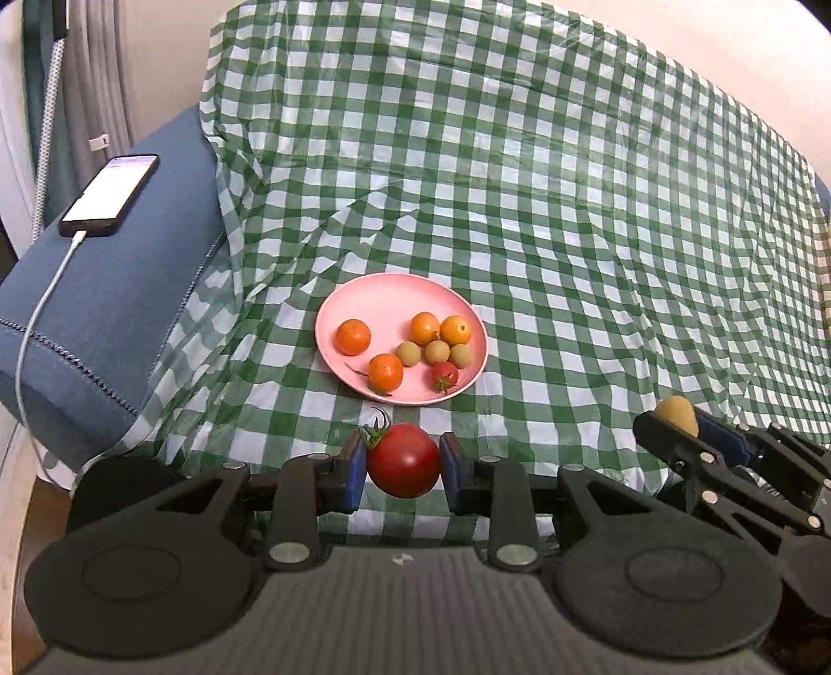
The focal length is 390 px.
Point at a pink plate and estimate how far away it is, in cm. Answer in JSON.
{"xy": [385, 301], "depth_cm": 48.1}
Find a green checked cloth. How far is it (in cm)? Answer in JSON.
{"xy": [630, 233], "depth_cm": 65.7}
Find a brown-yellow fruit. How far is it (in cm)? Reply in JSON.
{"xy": [673, 408], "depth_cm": 15.8}
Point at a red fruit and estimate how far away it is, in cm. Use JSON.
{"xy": [402, 458], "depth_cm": 13.4}
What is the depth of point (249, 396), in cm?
36.7
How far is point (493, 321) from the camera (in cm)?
50.0
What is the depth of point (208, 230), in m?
0.432
